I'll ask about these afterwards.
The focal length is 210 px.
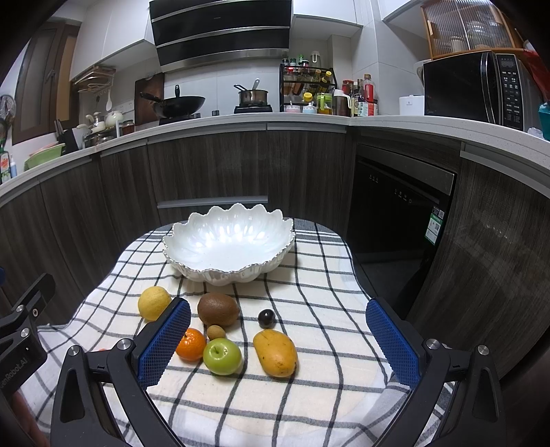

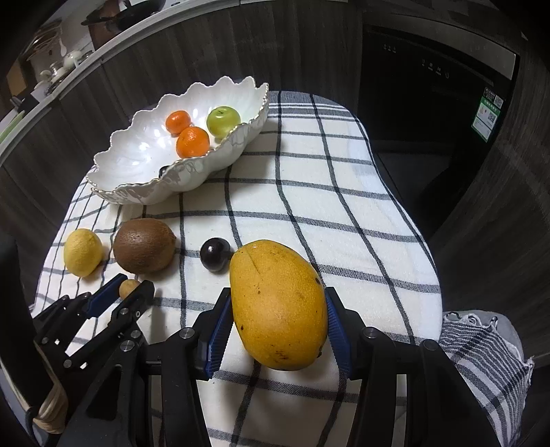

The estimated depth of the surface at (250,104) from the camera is 27cm.
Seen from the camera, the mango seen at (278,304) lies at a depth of 9cm.
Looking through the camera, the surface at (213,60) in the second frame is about 54cm away.
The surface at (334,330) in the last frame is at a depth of 9cm.
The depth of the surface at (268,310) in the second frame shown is 9cm.
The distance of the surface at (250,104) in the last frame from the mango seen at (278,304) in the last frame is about 29cm.
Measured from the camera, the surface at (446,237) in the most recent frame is 35cm away.
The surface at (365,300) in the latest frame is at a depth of 15cm.
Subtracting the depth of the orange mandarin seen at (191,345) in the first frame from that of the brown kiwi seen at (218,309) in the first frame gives 5cm.
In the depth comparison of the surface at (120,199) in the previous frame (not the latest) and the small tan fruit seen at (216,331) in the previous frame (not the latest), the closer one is the small tan fruit seen at (216,331) in the previous frame (not the latest).
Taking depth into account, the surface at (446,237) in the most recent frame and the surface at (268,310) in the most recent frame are 45cm apart.
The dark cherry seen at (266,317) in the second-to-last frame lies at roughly 30cm from the camera.
